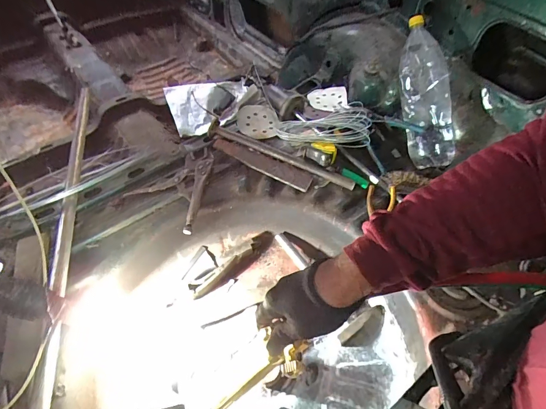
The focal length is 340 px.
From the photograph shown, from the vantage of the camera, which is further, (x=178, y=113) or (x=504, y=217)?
(x=178, y=113)

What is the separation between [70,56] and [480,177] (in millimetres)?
1701

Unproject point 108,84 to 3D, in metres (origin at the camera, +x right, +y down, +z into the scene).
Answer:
(-0.650, -0.474, 1.348)

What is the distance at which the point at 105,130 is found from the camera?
52.05 inches

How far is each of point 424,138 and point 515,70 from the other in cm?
26.3

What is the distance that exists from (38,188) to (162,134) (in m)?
0.453

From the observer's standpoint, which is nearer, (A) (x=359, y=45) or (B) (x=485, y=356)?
(B) (x=485, y=356)

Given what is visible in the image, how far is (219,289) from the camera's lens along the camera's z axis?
0.778 metres

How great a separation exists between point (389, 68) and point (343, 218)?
15.22 inches

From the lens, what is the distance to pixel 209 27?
6.458ft

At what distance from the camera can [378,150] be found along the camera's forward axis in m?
0.854

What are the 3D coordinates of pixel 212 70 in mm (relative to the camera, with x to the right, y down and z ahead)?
(-321, -718, 1818)

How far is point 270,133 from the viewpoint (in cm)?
85.9

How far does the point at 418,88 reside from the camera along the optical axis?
0.786 meters

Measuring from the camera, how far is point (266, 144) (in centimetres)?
83.6

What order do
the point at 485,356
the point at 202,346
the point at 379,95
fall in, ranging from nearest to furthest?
the point at 485,356
the point at 202,346
the point at 379,95

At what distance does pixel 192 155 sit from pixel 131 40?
1609 mm

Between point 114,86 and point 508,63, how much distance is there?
4.311 ft

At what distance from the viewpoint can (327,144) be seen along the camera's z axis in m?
0.809

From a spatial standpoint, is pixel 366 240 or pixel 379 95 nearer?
pixel 366 240

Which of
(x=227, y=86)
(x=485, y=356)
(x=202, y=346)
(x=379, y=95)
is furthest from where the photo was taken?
(x=227, y=86)

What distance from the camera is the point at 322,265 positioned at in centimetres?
39.9

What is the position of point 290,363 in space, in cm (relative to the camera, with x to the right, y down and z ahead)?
(2.2, 19.8, 42.3)
